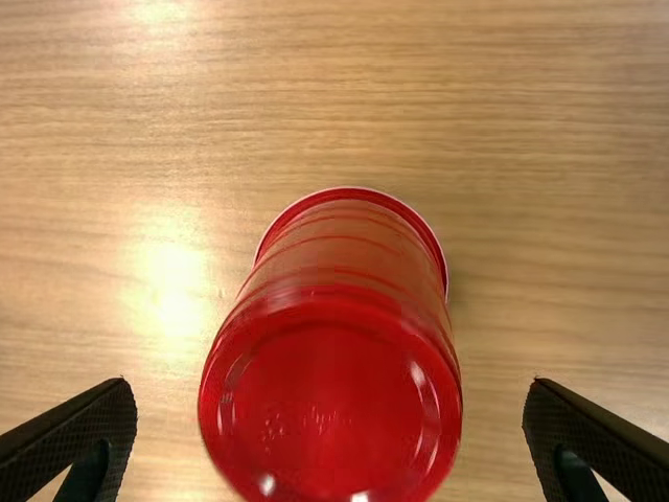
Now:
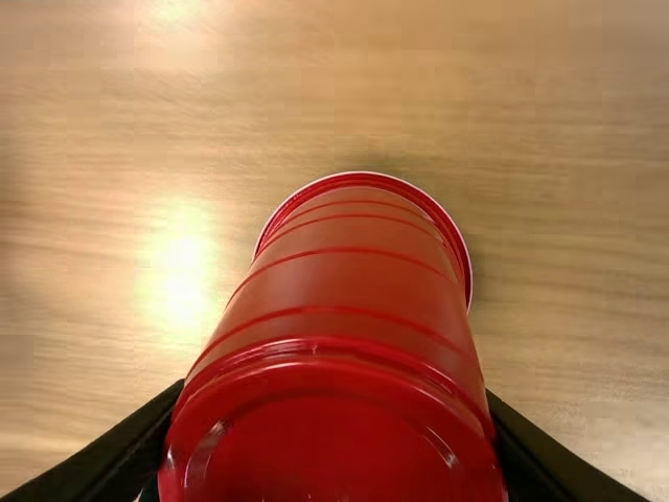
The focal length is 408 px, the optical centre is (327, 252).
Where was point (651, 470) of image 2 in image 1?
hidden
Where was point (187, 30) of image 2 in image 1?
[117, 40]
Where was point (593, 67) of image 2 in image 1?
[507, 65]
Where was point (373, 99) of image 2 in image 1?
[299, 102]
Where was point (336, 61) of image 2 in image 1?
[261, 65]
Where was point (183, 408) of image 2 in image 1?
on the gripper
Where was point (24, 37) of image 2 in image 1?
out of view
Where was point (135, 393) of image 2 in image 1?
hidden
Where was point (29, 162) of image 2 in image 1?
out of view
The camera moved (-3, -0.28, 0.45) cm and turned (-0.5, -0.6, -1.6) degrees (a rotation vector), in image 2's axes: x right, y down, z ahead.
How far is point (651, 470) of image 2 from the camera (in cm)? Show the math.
In image 1: hidden, so can't triangulate
Depth ≈ 20.7 cm
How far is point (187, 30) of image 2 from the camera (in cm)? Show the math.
In image 1: (117, 40)
Lens distortion: small
Without the rotation = (117, 40) rotated by (0.5, 0.6, 1.6) degrees = (127, 31)
Disparity in x = 127 - 187 = -60 px
Pixels from centre = 127 - 327 = -200 px
Depth = (focal length · move right - pixels from centre · move ahead) / disparity = (408 · (-3) - (-200) · 0.45) / (-60) = (-1224 - (-90)) / (-60) = -1134 / (-60) = 18.9 cm
